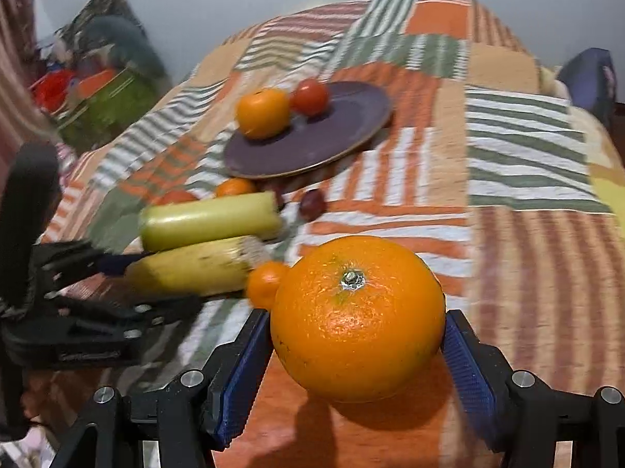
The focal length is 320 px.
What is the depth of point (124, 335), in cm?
12.8
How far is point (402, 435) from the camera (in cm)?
13.4
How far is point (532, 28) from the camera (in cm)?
102.0
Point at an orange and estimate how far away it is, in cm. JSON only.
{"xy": [359, 309], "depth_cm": 9.3}
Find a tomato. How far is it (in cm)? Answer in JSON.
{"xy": [310, 96], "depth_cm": 33.3}
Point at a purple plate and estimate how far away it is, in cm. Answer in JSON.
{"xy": [359, 110], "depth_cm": 33.2}
